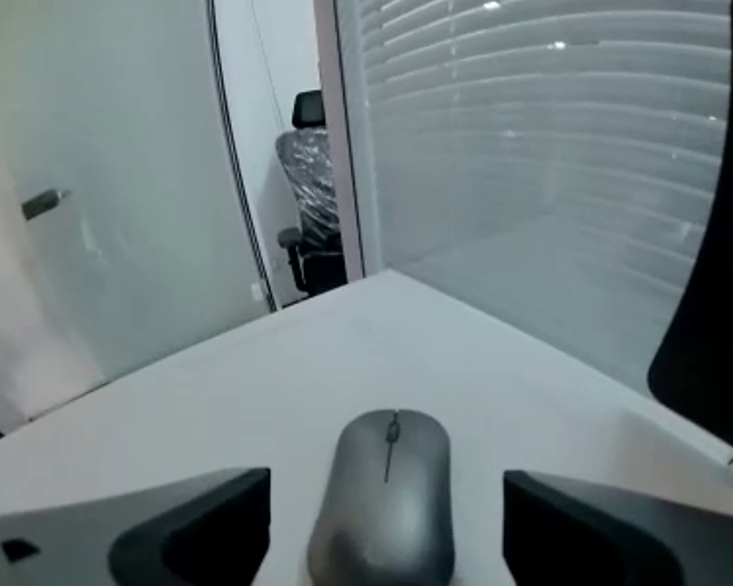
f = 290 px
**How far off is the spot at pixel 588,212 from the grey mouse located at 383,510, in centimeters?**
23.1

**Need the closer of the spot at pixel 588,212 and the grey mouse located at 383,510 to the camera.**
grey mouse located at 383,510

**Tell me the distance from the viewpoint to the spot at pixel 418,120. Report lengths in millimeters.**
300

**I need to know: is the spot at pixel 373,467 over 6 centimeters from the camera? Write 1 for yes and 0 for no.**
1

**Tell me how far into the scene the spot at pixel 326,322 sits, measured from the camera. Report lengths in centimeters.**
29.2

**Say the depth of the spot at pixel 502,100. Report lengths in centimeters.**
21.4

